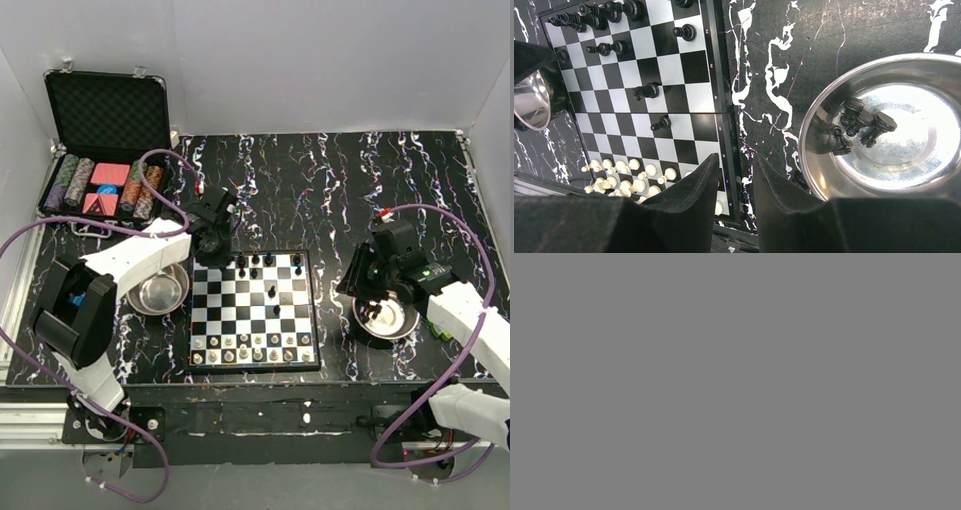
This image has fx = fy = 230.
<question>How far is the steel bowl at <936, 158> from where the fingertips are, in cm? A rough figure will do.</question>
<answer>16 centimeters</answer>
